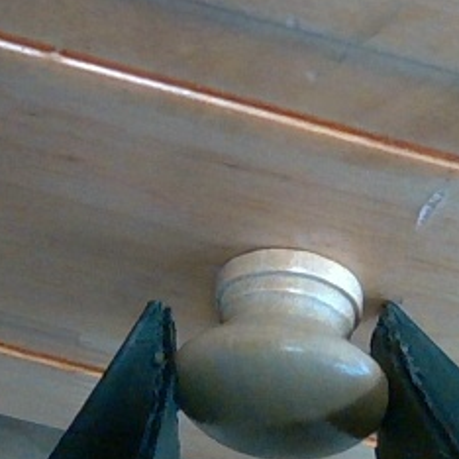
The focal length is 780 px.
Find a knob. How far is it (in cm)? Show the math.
Pixel: (277, 383)
Opposite edges: (282, 250), (282, 458)
Size in pixels = 458 - 250 = 208 px
True size: about 2.3 cm
Depth = focal length * true size / size in pixels = 780 * 2.3 / 208 = 8.6 cm
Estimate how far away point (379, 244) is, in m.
0.090
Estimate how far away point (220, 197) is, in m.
0.088
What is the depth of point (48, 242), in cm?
10.1
